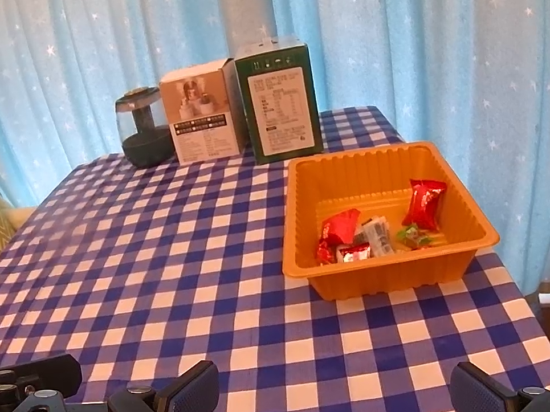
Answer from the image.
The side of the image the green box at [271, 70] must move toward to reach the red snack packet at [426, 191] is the right.
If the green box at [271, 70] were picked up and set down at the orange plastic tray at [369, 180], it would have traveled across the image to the right.
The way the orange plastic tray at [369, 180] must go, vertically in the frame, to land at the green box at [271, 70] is up.
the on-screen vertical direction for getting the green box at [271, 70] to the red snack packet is down
